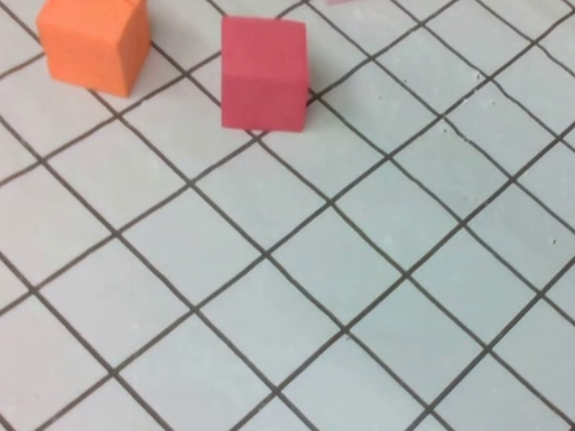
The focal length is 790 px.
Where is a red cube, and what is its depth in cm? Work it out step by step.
Position in the image: (264, 51)
Edges: (265, 20), (265, 130)
Apparent span = 130 - 20 = 110 px
Physical span ≈ 4.9 cm
Depth = focal length × physical span / apparent span = 790 × 4.9 / 110 = 35.2 cm
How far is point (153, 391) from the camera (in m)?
0.31
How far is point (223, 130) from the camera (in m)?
0.37
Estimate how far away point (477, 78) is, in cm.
41.6
